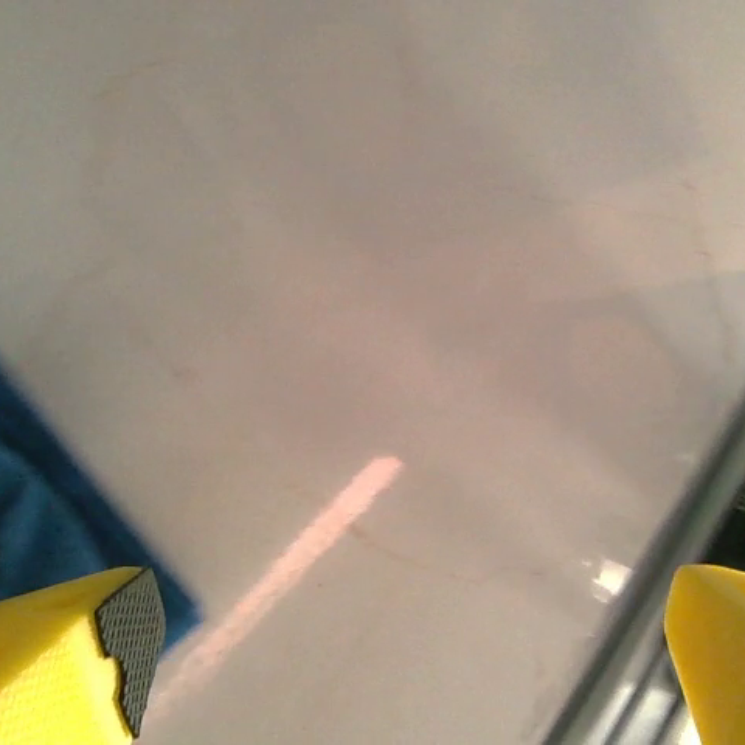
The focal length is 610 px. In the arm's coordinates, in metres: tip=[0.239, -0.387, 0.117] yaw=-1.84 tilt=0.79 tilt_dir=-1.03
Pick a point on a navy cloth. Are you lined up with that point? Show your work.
Navy cloth: pixel (6, 520)
Spot straight below the gripper: (220, 521)
Offset right in the image ~ -0.051 m
Offset up in the image ~ 0.006 m
Image right, in the arm's axes = (cos(yaw), sin(yaw)) = (cos(-1.84), sin(-1.84)) = (-0.266, -0.964)
Image up, in the arm's axes = (-sin(yaw), cos(yaw)) = (0.964, -0.266)
Move = offset right * image right + offset up * image up = -0.051 * (-0.266, -0.964) + 0.006 * (0.964, -0.266) = (0.019, 0.048) m
New position = tip + move = (0.239, -0.387) + (0.019, 0.048) = (0.258, -0.339) m
Distance to move = sqrt(0.019**2 + 0.048**2) = 0.052 m
Lined up (within 0.02 m)? 0.052 >= 0.02, so no
